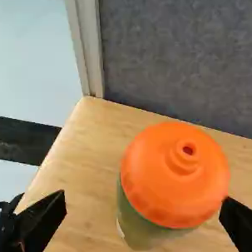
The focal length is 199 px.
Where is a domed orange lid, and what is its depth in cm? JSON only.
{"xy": [174, 173], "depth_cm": 11.2}
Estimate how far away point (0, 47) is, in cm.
148.2
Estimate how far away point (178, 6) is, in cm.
26.0
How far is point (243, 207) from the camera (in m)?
0.156
